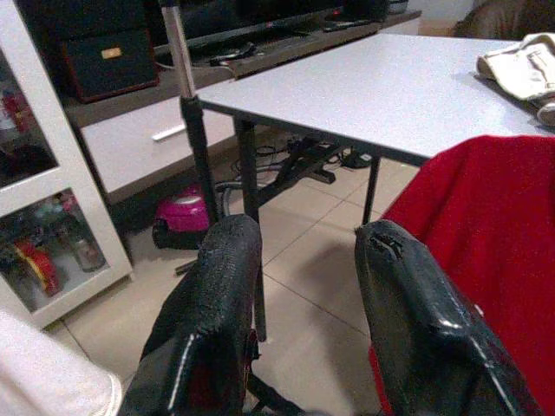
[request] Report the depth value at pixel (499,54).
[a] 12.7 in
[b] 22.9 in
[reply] b
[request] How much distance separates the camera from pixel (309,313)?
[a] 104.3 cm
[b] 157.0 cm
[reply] a
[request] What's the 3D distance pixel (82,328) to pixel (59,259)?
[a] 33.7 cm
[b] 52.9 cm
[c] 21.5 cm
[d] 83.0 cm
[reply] c
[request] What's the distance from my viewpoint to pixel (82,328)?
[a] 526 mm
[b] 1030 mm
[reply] b
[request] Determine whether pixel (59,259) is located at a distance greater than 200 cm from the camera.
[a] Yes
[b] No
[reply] b
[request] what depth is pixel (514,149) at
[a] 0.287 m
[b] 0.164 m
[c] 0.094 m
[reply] a
